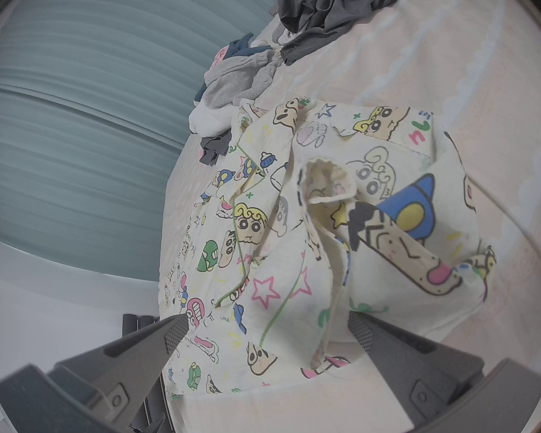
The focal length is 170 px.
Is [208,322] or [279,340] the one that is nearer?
[279,340]

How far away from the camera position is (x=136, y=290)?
1517mm

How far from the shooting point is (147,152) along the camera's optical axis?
3.661 ft

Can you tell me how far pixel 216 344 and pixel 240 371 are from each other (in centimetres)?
5.3

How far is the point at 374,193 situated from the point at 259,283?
0.359 feet

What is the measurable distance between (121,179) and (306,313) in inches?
65.19

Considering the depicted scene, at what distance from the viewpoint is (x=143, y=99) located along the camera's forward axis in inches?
34.96

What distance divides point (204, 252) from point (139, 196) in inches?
58.31

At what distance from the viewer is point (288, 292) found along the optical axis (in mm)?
112

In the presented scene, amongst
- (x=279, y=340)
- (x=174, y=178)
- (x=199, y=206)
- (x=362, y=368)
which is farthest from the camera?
(x=174, y=178)

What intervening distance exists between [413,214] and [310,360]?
3.94 inches

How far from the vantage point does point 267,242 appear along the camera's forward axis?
0.176 m

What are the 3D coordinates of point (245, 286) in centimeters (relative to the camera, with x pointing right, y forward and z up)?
(-2.8, 17.9, -7.7)

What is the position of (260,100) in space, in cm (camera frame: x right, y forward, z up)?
(-2.0, 31.9, 24.0)

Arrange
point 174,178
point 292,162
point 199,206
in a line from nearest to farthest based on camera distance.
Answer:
point 292,162 < point 199,206 < point 174,178

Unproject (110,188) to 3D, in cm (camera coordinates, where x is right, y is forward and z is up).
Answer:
(-134.5, 109.7, 26.1)

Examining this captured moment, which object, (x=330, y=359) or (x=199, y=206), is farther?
(x=199, y=206)

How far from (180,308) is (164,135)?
1.308 meters

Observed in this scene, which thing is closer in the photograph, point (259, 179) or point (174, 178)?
point (259, 179)

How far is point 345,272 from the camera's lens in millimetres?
91

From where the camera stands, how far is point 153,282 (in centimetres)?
174.7

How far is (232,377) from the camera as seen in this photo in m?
0.132

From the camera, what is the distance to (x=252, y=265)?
0.170 metres
